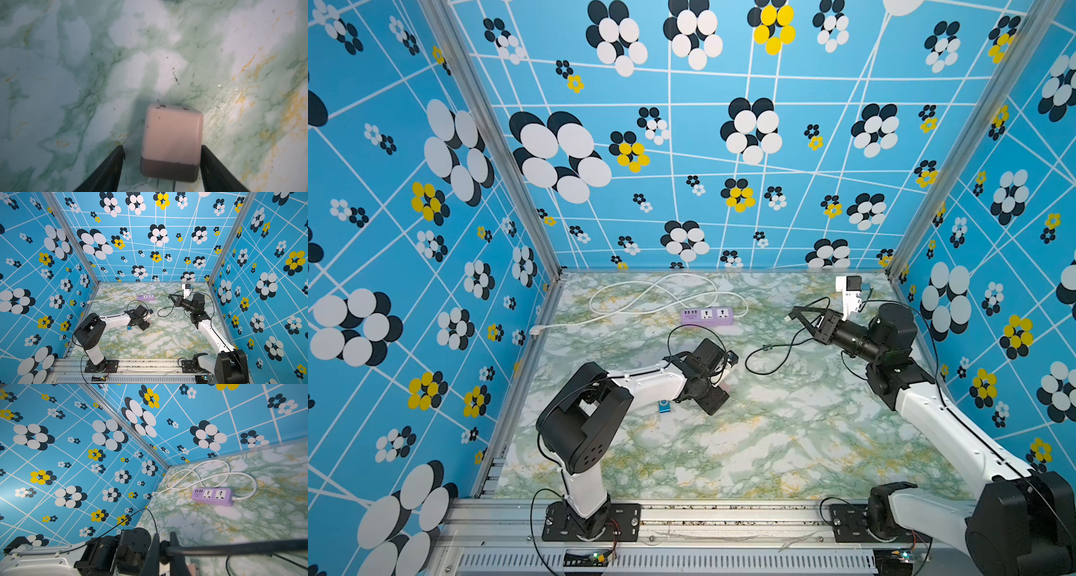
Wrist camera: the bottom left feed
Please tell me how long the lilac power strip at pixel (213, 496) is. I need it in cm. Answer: 15 centimetres end to end.
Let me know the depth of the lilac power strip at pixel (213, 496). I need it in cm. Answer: The lilac power strip at pixel (213, 496) sits about 39 centimetres away.
